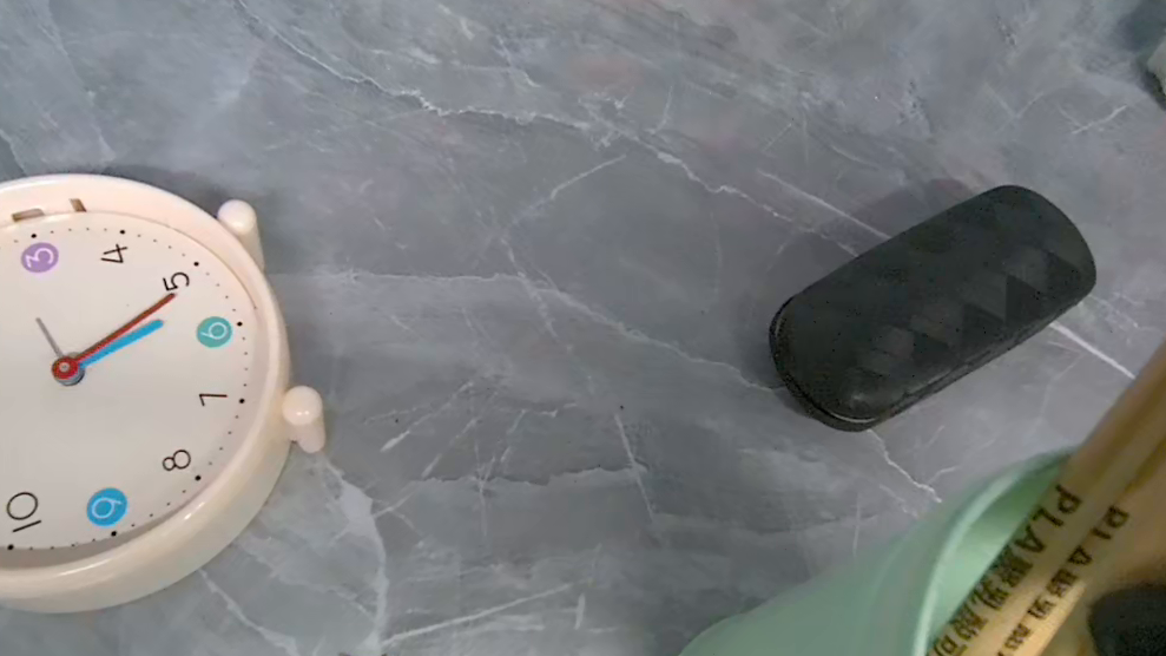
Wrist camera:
<question>If you cut the picture in two and binned the half with the black case located at (962,283), which half, right or left, did you bin?</question>
<answer>Right.</answer>
<question>From which side should air be blown at the clock to move it toward the photo's middle, left or right?</question>
<answer>Left.</answer>
